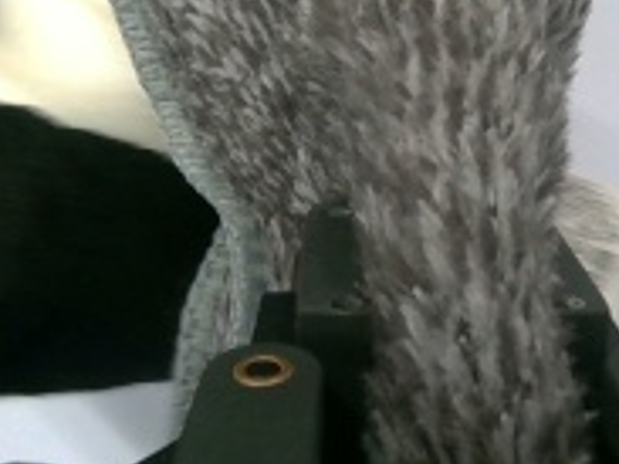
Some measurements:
(1) Depth of the point at (x=542, y=93) from the viewer?
Solution: approx. 0.081m
(2) What's the range from the camera to the point at (x=350, y=313)?
Solution: approx. 0.081m
(3) Which is nearer to the camera, would you say: the point at (x=343, y=208) or the point at (x=522, y=235)?
Solution: the point at (x=522, y=235)
